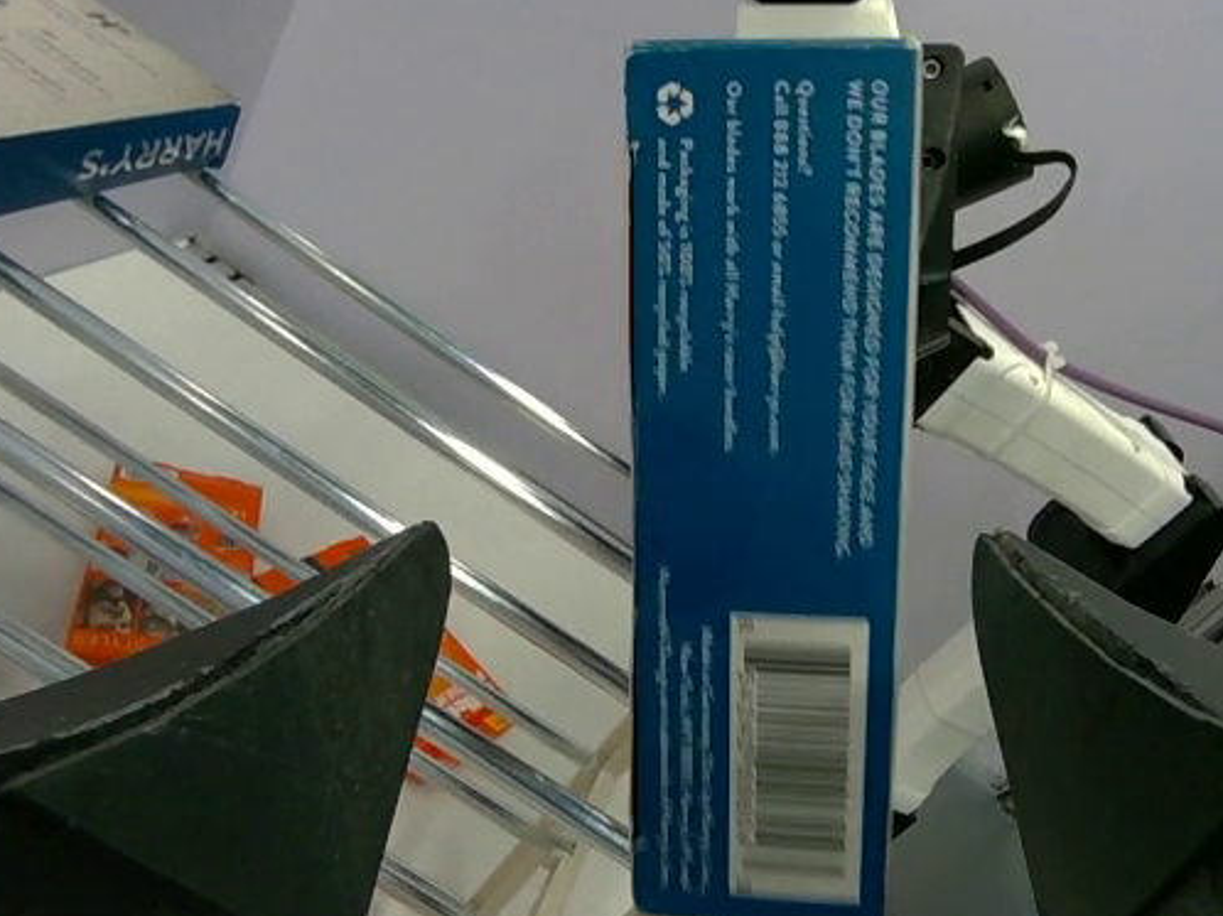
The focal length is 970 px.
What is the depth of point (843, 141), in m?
0.109
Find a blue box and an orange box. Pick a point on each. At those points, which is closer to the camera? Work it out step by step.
Blue box: pixel (777, 151), depth ≈ 11.0 cm
Orange box: pixel (116, 624), depth ≈ 59.4 cm
Comparison: 11.0 < 59.4
Answer: blue box
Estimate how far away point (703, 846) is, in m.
0.125
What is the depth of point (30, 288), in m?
0.313
